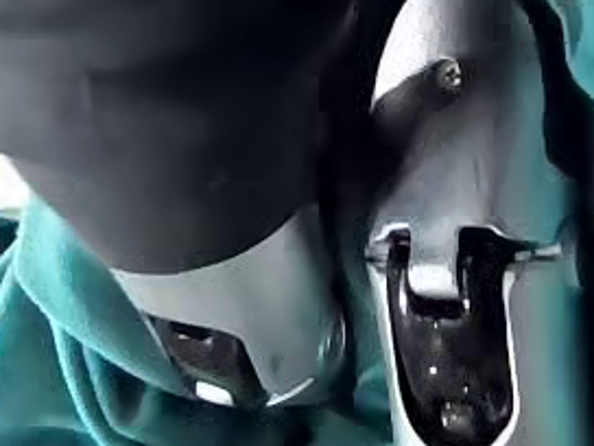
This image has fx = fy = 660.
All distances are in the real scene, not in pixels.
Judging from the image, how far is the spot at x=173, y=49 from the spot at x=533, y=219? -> Roughly 0.051 m in a straight line.
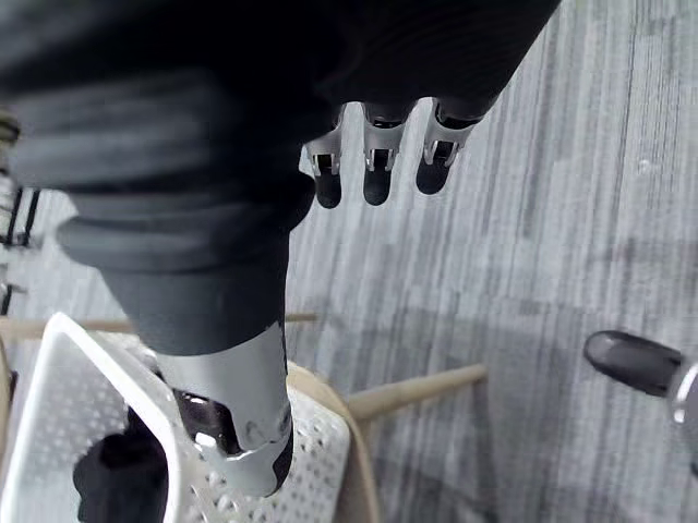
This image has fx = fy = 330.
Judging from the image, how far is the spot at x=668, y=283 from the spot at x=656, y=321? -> Roughly 0.058 m in a straight line.
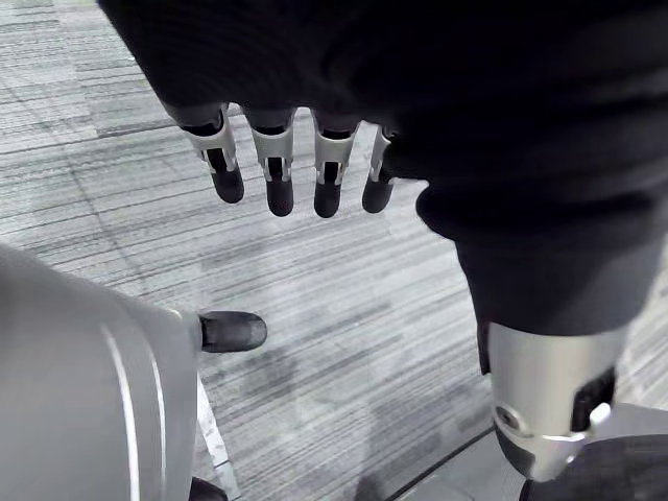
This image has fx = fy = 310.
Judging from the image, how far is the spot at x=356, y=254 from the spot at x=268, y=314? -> Roughly 0.197 m in a straight line.
